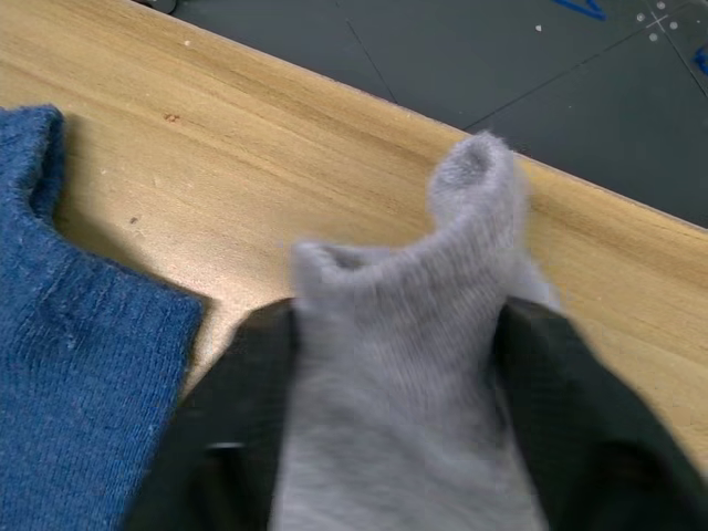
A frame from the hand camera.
Prompt: How far are the grey sock seen at (441,365) and the spot at pixel (13,176) from each other?
a: 16.9 centimetres
b: 26.8 centimetres
c: 10.6 centimetres
d: 42.6 centimetres
Response: c

Prompt: What's the z-distance of the spot at pixel (13,176) from the camera?
a: 25.4 centimetres
b: 40.9 centimetres
c: 15.8 centimetres
d: 9.8 centimetres
Response: d

Prompt: So how far away from us is the spot at pixel (124,189) in this picture?
a: 11.1 centimetres
b: 6.4 centimetres
c: 19.1 centimetres
Response: a

Prompt: What's the range from the camera to the grey sock seen at (441,365)?
a: 6.1 centimetres
b: 13.4 centimetres
c: 9.1 centimetres
Response: c

Prompt: What's the distance from my viewpoint to the spot at pixel (195,72)?
a: 11.4 centimetres
b: 7.4 centimetres
Response: a

Prompt: What's the depth to the spot at pixel (168,343)?
a: 10.0 centimetres
b: 2.3 centimetres
c: 4.8 centimetres
d: 20.8 centimetres
Response: a

